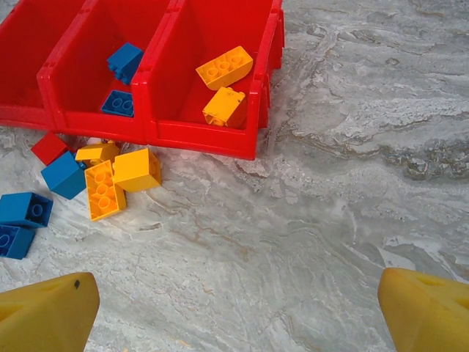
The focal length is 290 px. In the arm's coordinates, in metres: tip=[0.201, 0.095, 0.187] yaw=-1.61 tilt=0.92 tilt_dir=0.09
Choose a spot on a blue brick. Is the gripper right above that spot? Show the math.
Blue brick: at (28, 209)
Where the gripper would land: (274, 306)
Gap right in the picture ≈ -0.254 m
Gap up in the picture ≈ 0.099 m
Picture right, in the arm's axes = (cos(yaw), sin(yaw)) = (cos(-1.61), sin(-1.61)) = (-0.039, -0.999)
Picture up, in the arm's axes = (-sin(yaw), cos(yaw)) = (0.999, -0.039)
Move = gap right × picture right + gap up × picture up = -0.254 × (-0.039, -0.999) + 0.099 × (0.999, -0.039) = (0.109, 0.250) m
Target = tip + move = (0.201, 0.095) + (0.109, 0.250) = (0.310, 0.345) m
Length of the move = √(0.109² + 0.250²) = 0.273 m
Lined up (within 0.02 m)? 0.273 ≥ 0.02, so no
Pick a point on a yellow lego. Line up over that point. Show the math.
Yellow lego: at (230, 67)
Where the gripper would land: (274, 306)
Gap right in the picture ≈ -0.030 m
Gap up in the picture ≈ 0.259 m
Picture right, in the arm's axes = (cos(yaw), sin(yaw)) = (cos(-1.61), sin(-1.61)) = (-0.039, -0.999)
Picture up, in the arm's axes = (-sin(yaw), cos(yaw)) = (0.999, -0.039)
Move = gap right × picture right + gap up × picture up = -0.030 × (-0.039, -0.999) + 0.259 × (0.999, -0.039) = (0.260, 0.020) m
Target = tip + move = (0.201, 0.095) + (0.260, 0.020) = (0.461, 0.115) m
Length of the move = √(0.260² + 0.020²) = 0.261 m
Lined up before moving (within 0.02 m)? 0.261 ≥ 0.02, so no
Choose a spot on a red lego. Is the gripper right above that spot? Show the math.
Red lego: at (51, 147)
Where the gripper would land: (274, 306)
Gap right in the picture ≈ -0.242 m
Gap up in the picture ≈ 0.173 m
Picture right, in the arm's axes = (cos(yaw), sin(yaw)) = (cos(-1.61), sin(-1.61)) = (-0.039, -0.999)
Picture up, in the arm's axes = (-sin(yaw), cos(yaw)) = (0.999, -0.039)
Move = gap right × picture right + gap up × picture up = -0.242 × (-0.039, -0.999) + 0.173 × (0.999, -0.039) = (0.182, 0.235) m
Target = tip + move = (0.201, 0.095) + (0.182, 0.235) = (0.383, 0.330) m
Length of the move = √(0.182² + 0.235²) = 0.297 m
Lined up (within 0.02 m)? 0.297 ≥ 0.02, so no
